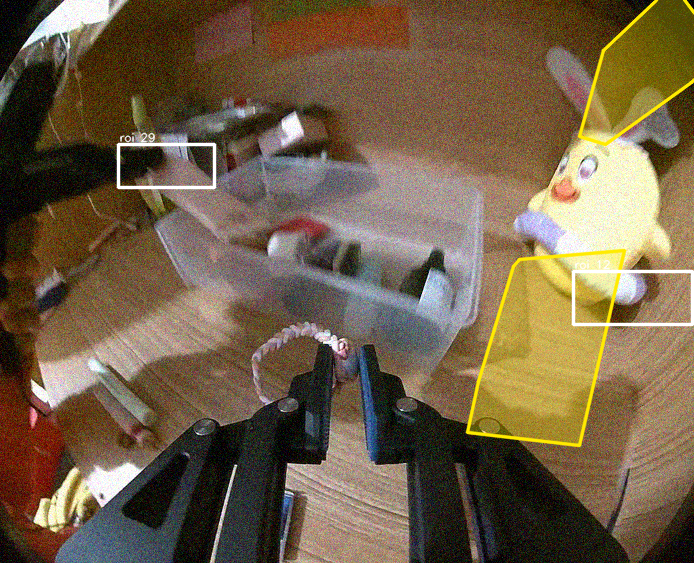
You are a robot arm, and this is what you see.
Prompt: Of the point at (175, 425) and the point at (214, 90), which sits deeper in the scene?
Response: The point at (214, 90).

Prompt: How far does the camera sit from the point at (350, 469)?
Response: 135 mm.

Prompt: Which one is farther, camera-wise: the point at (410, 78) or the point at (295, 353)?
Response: The point at (410, 78).

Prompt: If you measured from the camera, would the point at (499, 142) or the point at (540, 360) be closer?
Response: The point at (540, 360).

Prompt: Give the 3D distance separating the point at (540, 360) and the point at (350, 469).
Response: 170 mm.

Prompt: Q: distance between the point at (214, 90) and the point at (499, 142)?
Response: 476 mm.

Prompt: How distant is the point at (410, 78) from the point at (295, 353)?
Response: 336 mm.

